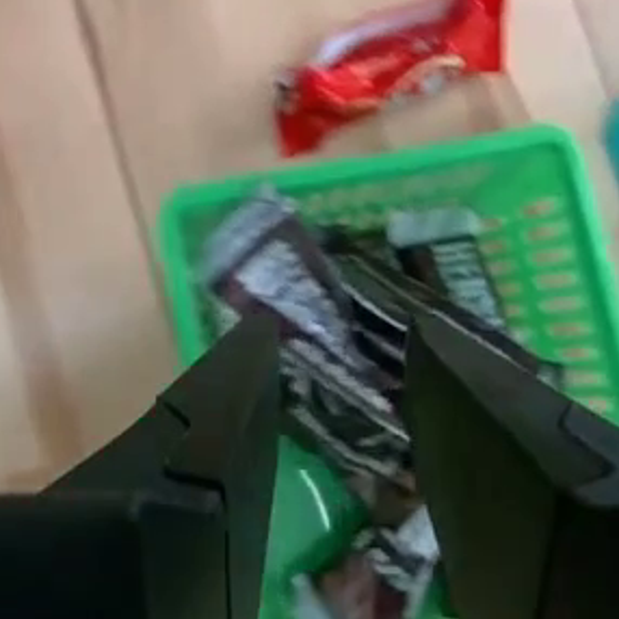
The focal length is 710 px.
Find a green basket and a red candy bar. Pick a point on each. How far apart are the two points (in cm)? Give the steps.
Green basket: pixel (514, 174), depth ≈ 20.2 cm
Red candy bar: pixel (388, 61), depth ≈ 22.4 cm
Gap in the image plane ≈ 5.0 cm
Depth gap = 22.4 - 20.2 = 2.2 cm
Total distance = √(gap in the image plane² + depth gap²) = √(5.0² + 2.2²) = 5.5 cm
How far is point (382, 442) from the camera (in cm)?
19.9
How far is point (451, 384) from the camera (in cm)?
8.3
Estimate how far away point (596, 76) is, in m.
0.260
